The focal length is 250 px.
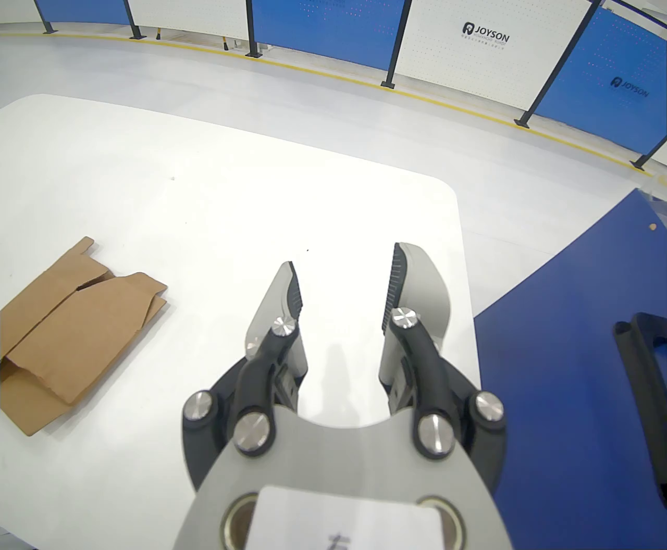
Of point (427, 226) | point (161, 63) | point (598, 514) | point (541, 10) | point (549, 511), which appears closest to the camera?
point (598, 514)

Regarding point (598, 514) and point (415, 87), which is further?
point (415, 87)

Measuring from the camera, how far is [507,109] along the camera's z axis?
2.52 metres

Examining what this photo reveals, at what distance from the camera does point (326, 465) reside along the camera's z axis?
0.05m

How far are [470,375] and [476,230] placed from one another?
143.3 cm

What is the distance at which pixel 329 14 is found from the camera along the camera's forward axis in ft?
7.55

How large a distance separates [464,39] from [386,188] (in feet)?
8.86

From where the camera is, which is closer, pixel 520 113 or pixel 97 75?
pixel 97 75

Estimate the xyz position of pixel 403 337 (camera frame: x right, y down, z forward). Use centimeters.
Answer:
(2.1, 2.4, 8.5)

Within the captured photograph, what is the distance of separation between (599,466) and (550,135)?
137.17 inches

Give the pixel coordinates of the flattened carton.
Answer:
(73,333)

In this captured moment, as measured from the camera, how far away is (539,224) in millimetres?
1653

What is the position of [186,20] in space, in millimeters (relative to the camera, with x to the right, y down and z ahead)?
(-1819, -2842, 2563)

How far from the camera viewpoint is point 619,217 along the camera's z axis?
0.25 m

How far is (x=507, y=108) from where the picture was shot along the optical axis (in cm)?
251.8

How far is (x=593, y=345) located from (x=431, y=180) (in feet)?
1.22

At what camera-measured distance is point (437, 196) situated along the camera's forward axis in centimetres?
47.1

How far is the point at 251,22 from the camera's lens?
2.50 m
